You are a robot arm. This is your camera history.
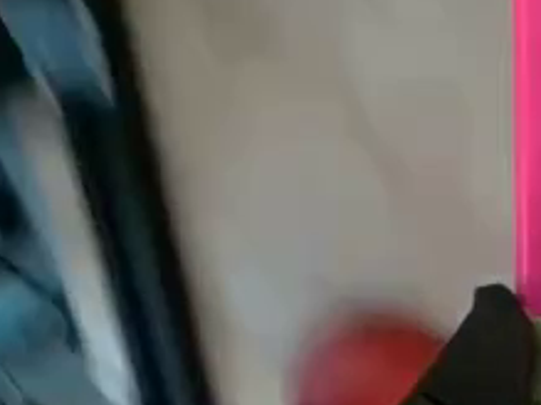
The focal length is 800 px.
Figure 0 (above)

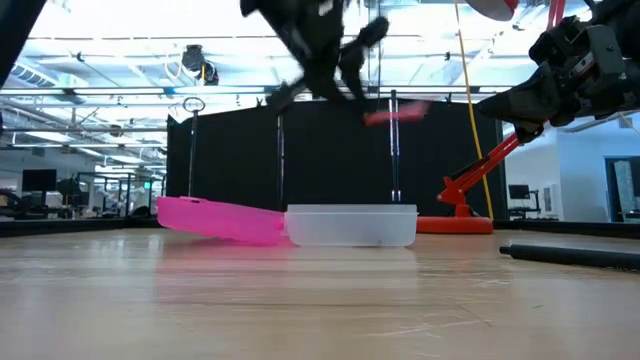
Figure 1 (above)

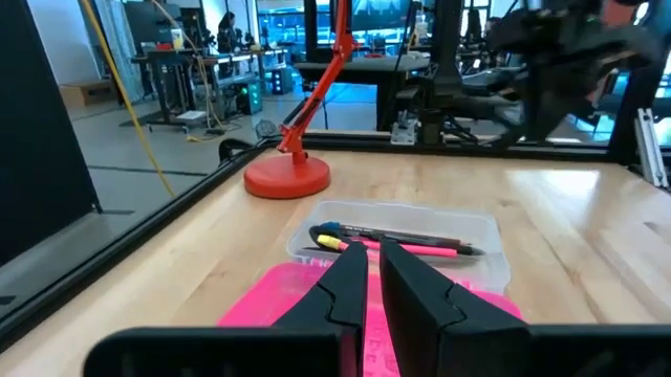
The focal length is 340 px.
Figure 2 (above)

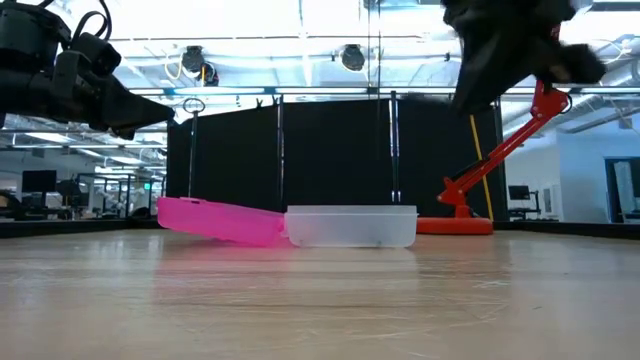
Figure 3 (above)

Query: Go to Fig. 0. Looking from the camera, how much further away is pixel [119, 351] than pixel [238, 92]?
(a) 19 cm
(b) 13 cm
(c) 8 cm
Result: a
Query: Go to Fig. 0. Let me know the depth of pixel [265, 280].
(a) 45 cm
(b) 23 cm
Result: a
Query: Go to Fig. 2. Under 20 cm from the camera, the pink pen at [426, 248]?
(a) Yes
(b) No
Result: b
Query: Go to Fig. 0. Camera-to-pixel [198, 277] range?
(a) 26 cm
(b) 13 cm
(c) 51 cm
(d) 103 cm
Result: c
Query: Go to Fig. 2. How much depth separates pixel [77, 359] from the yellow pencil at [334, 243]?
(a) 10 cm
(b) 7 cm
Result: a
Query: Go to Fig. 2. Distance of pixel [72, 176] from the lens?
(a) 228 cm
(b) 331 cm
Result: a
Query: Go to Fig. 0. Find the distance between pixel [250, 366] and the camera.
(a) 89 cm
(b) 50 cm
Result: b
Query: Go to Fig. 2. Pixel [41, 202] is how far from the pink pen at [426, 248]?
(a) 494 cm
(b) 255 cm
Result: b
